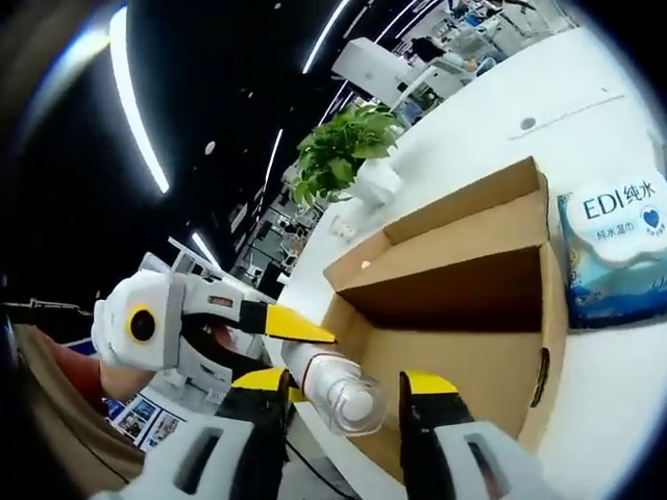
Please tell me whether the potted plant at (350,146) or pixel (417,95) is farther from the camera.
Pixel (417,95)
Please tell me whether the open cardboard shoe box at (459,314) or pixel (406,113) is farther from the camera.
Pixel (406,113)
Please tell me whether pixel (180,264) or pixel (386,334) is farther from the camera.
Pixel (180,264)
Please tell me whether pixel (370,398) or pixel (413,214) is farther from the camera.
Pixel (413,214)
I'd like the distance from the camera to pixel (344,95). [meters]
About 4.394 m
